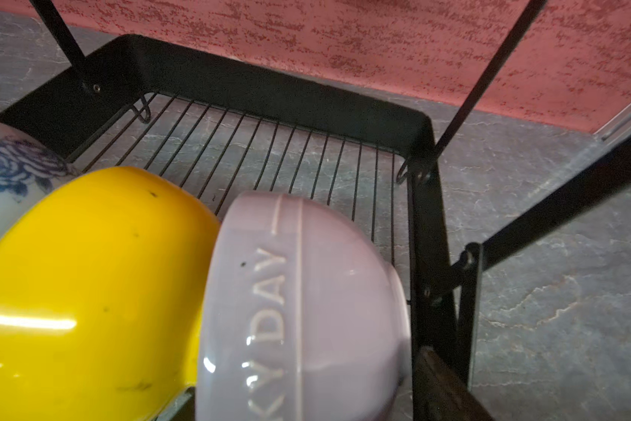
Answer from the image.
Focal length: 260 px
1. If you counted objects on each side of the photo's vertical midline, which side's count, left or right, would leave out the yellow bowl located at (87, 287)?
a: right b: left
a
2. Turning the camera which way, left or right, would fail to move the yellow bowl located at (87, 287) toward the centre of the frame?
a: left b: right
b
